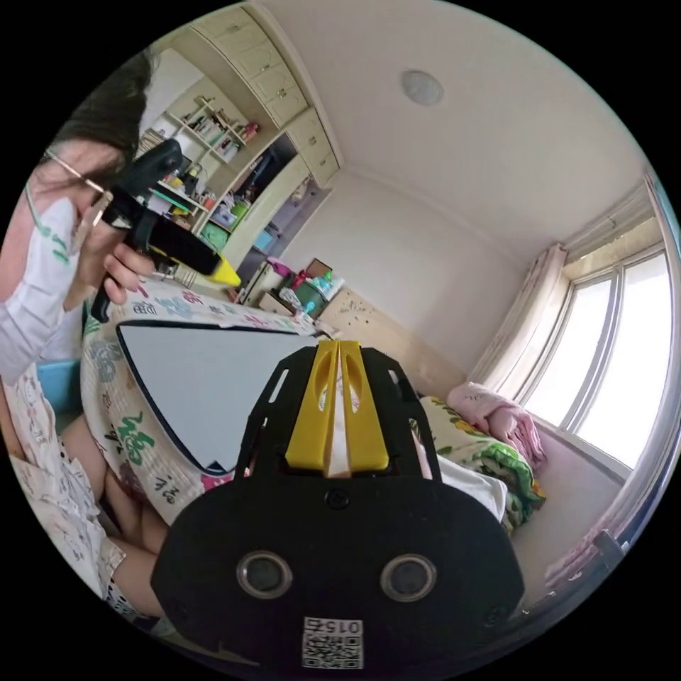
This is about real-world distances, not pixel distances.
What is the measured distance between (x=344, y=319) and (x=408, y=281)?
190.0cm

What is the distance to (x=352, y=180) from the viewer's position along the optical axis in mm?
4998

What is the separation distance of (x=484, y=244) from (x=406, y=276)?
2457mm

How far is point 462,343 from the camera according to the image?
428.7 centimetres

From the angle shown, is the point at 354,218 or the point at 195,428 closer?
the point at 195,428

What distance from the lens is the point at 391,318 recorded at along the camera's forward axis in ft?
15.69

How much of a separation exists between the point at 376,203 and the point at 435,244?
205.0cm

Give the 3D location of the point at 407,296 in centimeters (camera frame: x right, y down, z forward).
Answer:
(171.5, -121.2, 467.6)

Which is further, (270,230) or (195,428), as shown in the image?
(270,230)

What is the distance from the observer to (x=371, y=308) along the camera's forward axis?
4.91 metres

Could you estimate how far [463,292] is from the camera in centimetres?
428.2

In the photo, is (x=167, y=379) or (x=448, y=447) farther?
(x=448, y=447)

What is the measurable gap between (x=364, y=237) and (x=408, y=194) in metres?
1.97

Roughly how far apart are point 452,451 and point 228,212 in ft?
19.23

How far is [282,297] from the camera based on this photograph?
4.43m

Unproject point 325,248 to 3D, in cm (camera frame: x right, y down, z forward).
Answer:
(-34.0, -269.4, 520.3)

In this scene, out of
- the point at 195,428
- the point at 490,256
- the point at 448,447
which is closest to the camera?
the point at 195,428

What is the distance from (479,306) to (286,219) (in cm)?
603.1

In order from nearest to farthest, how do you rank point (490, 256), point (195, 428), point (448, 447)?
point (195, 428) → point (448, 447) → point (490, 256)

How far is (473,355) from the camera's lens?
4.20 metres

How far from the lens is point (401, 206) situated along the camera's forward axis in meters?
4.66

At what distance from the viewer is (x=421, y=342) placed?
457.2 cm

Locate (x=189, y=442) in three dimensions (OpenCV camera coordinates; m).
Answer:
(-0.502, 0.326, 0.513)
